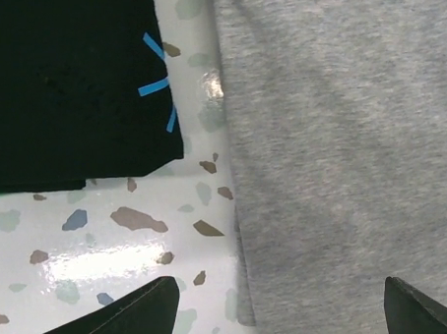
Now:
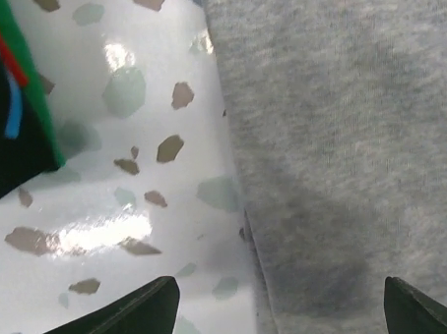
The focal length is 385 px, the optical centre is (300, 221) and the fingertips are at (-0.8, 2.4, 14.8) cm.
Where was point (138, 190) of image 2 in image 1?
[213, 185]
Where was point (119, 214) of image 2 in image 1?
[197, 202]
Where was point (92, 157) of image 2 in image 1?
[185, 158]
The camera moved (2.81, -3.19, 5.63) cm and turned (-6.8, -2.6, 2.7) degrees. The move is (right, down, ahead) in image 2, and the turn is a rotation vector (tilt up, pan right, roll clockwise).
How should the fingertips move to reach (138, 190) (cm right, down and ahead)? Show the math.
In image 1: (213, 185)
Lens distortion: small
With the camera's turn undone = (213, 185) rotated by (6.8, 2.6, -2.7) degrees = (227, 143)
Shift in x = 227 − 138 = 89 px
Pixels from centre = 227 − 300 = -73 px
Depth = (focal length × move right − pixels from centre × move ahead) / shift = (385 × 2.81 − (-73) × 5.63) / 89 = (1081.85 − (-410.99)) / 89 = 1492.84 / 89 = 16.8 cm
Right of the camera = (x − centre x) × depth / focal length = (138 − 300) × 16.8 / 385 = -7.1 cm
Down from the camera = (y − centre y) × depth / focal length = (190 − 221) × 16.8 / 385 = -1.4 cm
Offset = (right, down, depth) − fingertips = (-7.1, -1.4, 16.8) − (-0.8, 2.4, 14.8) = (-6.3, -3.8, 2.0) cm
Between the fingers? no
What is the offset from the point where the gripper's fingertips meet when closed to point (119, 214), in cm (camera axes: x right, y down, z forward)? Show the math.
In image 1: (197, 202)
Lens distortion: small
With the camera's turn undone = (197, 202) rotated by (6.8, 2.6, -2.7) degrees = (213, 161)
Shift in x = 213 − 119 = 94 px
Pixels from centre = 213 − 300 = -87 px
Depth = (focal length × move right − pixels from centre × move ahead) / shift = (385 × 2.81 − (-87) × 5.63) / 94 = (1081.85 − (-489.81)) / 94 = 1571.66 / 94 = 16.7 cm
Right of the camera = (x − centre x) × depth / focal length = (119 − 300) × 16.7 / 385 = -7.9 cm
Down from the camera = (y − centre y) × depth / focal length = (214 − 221) × 16.7 / 385 = -0.3 cm
Offset = (right, down, depth) − fingertips = (-7.9, -0.3, 16.7) − (-0.8, 2.4, 14.8) = (-7.1, -2.7, 1.9) cm
Between the fingers? no
